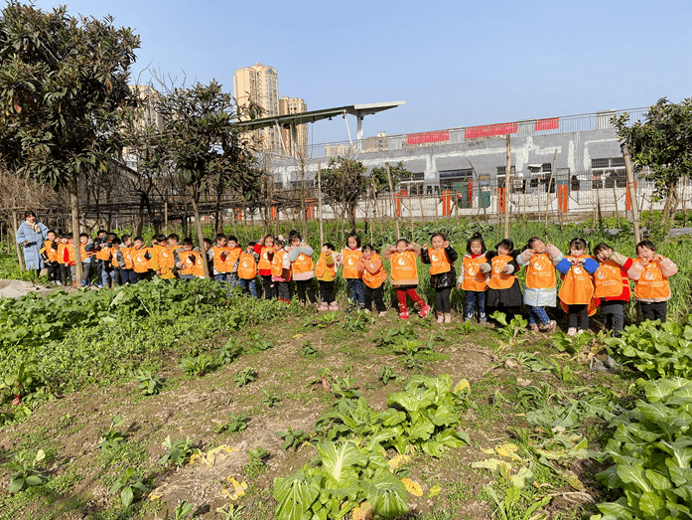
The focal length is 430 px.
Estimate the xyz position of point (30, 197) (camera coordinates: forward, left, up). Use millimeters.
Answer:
(13746, 10029, 1988)

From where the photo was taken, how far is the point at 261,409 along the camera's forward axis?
167 inches

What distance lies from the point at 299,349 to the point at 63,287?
8.81 meters

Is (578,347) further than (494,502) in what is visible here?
Yes

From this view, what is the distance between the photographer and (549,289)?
611 cm

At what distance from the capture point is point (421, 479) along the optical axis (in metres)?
3.10

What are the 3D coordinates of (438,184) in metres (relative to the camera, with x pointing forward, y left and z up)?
(26.35, -5.61, 4.59)

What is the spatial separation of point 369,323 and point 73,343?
4.13 meters

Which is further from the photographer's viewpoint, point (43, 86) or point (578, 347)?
point (43, 86)

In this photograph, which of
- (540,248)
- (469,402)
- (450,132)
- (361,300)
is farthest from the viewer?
(450,132)

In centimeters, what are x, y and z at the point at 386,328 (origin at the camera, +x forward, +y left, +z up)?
(638, -60, -101)

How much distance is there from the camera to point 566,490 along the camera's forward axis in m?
2.89

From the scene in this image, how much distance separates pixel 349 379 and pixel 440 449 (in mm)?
1246

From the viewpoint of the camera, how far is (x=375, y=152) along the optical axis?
27.9m

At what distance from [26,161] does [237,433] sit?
27.6 ft

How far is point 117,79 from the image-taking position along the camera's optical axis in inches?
375

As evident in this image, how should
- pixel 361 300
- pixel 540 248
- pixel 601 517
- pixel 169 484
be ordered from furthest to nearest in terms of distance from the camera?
pixel 361 300, pixel 540 248, pixel 169 484, pixel 601 517

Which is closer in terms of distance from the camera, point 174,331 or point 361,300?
point 174,331

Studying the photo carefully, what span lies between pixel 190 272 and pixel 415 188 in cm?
1964

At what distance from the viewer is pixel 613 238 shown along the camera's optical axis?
1110 cm

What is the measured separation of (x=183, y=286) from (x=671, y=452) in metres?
6.81

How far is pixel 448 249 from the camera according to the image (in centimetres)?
694

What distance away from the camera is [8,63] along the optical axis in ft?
29.6
